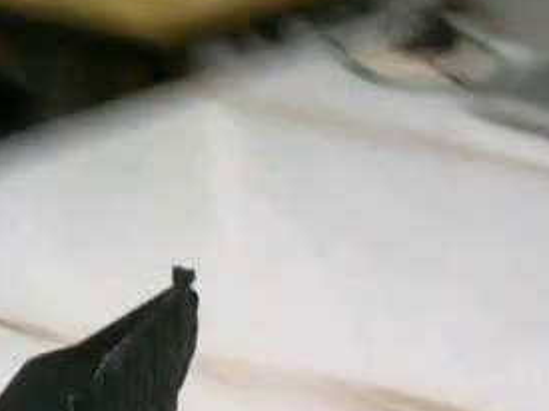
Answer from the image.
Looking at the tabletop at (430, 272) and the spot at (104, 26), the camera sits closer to the tabletop at (430, 272).
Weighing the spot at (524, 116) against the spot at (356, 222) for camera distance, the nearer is the spot at (356, 222).
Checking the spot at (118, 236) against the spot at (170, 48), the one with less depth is the spot at (118, 236).
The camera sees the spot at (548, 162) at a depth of 54.3 cm.
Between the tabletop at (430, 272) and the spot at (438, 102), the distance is 29.6 cm.
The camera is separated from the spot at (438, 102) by 68.5 cm.
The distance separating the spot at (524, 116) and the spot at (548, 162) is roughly 6.8 cm.
